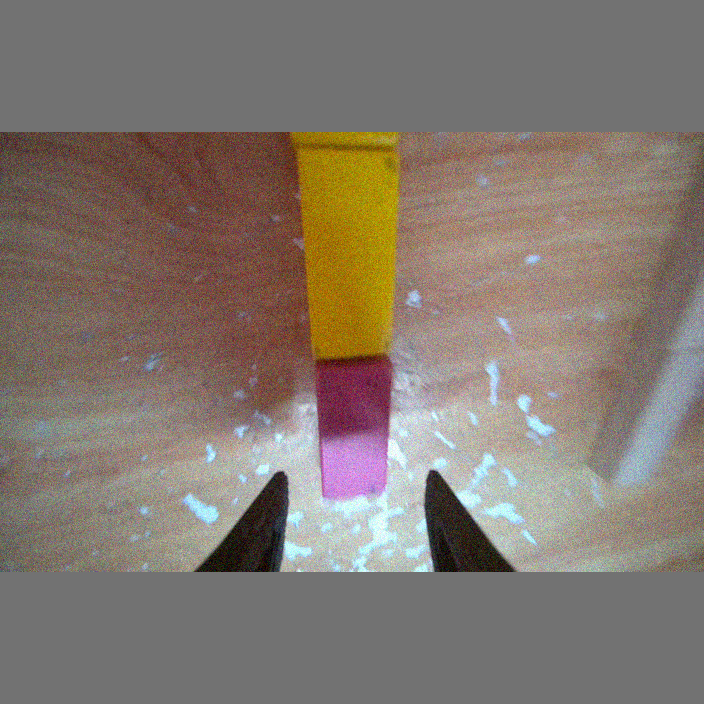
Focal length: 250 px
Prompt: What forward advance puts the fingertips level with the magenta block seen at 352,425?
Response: 0.010 m.

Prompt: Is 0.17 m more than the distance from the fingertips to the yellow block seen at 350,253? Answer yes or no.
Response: Yes.

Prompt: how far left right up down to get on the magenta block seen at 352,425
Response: Left 0.002 m and up 0.018 m.

